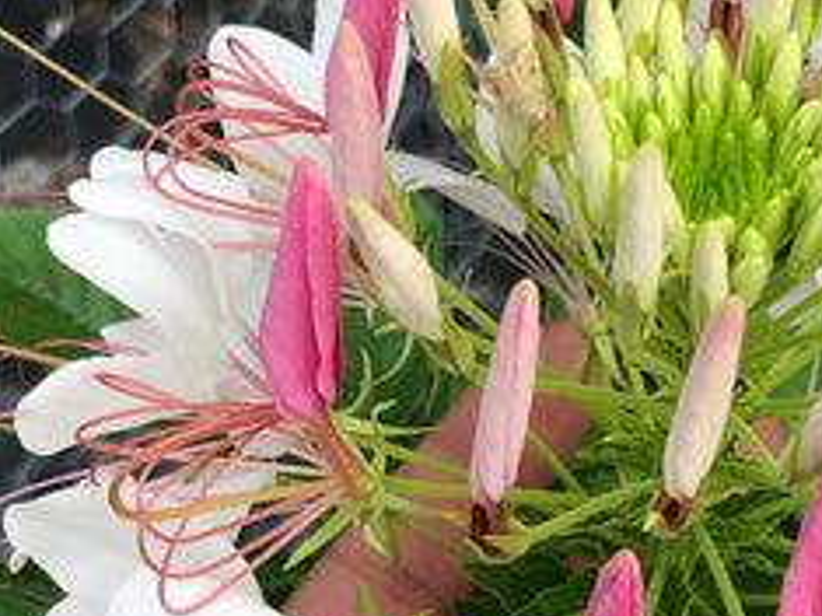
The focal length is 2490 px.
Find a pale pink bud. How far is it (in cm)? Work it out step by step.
Location: (306, 302)
Edges: (299, 418), (309, 162)
Size in the image = √((309 - 299)² + (418 - 162)²) = 256 px
True size ≈ 3.1 cm
Depth = focal length · true size / size in the image = 2490 · 3.1 / 256 = 30.2 cm
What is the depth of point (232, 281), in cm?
34.0
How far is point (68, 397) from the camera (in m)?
0.332
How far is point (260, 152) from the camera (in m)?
0.364
